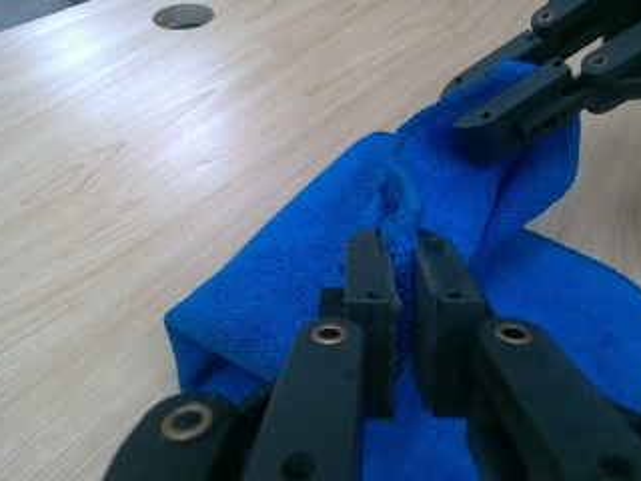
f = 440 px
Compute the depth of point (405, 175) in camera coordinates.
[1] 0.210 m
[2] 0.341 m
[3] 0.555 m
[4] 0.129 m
[4]
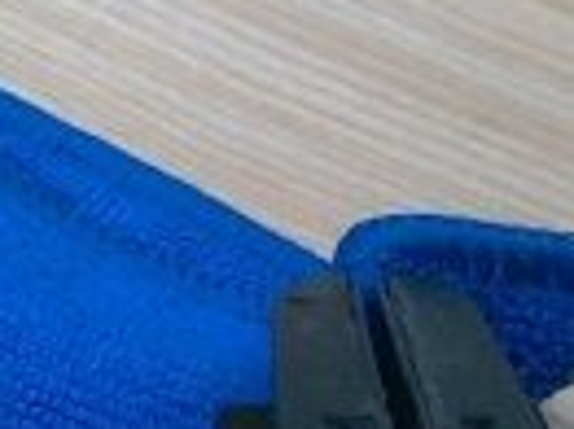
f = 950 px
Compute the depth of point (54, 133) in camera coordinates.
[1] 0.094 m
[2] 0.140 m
[2]
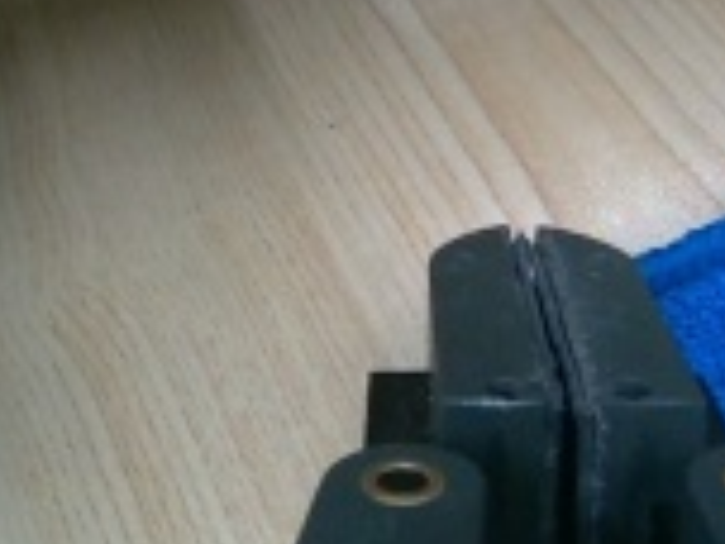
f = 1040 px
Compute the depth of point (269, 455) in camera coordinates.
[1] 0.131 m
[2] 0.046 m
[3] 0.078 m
[1]
